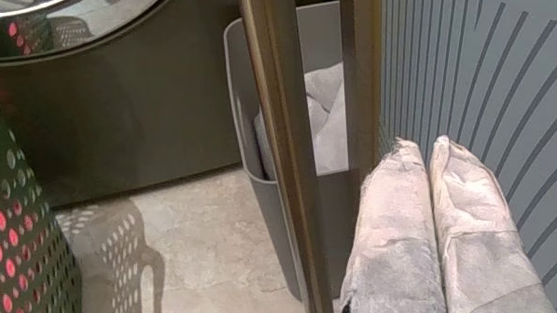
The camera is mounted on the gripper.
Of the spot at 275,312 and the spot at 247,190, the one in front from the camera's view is the spot at 275,312.
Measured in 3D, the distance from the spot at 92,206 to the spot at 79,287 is 143 millimeters.
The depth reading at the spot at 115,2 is 706 millimeters.
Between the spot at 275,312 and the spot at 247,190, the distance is 207 millimeters.
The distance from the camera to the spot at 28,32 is 715 millimeters.
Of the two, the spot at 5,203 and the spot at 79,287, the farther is the spot at 79,287.
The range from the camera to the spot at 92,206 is 953 millimeters.
